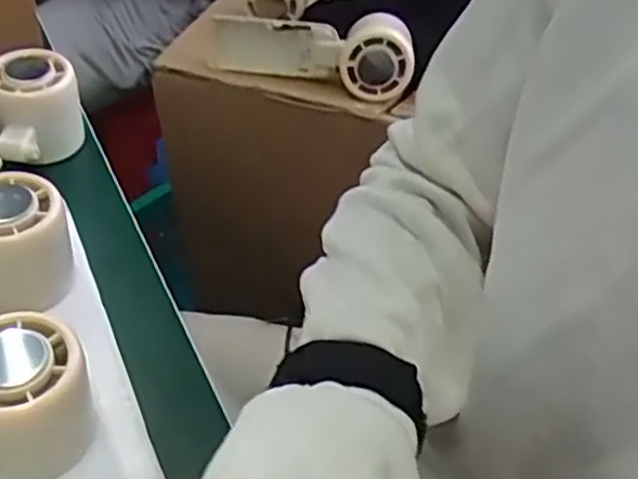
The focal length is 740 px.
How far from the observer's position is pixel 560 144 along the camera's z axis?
26.3 cm

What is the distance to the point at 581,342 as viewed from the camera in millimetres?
264

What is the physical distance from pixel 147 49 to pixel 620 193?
2.711 ft

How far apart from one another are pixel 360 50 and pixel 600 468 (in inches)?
15.13

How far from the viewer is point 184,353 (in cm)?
37.4

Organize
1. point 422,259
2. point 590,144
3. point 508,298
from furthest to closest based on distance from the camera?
point 422,259
point 508,298
point 590,144

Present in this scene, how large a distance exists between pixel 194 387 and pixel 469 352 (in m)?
0.132

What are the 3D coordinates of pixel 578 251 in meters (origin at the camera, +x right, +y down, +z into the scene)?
(0.089, 0.005, 0.260)

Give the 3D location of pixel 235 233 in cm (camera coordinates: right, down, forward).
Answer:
(-6.9, -0.5, 60.1)

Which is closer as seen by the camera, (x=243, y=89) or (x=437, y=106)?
(x=437, y=106)

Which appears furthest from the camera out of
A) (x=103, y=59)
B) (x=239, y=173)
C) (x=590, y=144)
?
(x=103, y=59)

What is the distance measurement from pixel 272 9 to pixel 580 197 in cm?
47.8

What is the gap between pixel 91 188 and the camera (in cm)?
48.2

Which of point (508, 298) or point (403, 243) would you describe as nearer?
point (508, 298)

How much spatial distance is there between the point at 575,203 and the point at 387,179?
12.7cm

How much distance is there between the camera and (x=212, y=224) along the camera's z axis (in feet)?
1.952

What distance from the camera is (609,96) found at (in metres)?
0.246

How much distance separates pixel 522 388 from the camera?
0.972ft

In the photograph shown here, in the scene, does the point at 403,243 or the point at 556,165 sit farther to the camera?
the point at 403,243

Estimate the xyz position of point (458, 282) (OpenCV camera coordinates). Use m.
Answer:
(0.064, 0.020, 0.343)

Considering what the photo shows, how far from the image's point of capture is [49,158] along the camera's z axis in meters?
0.474

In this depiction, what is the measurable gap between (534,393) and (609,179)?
0.093 m

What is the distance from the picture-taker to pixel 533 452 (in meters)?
0.308
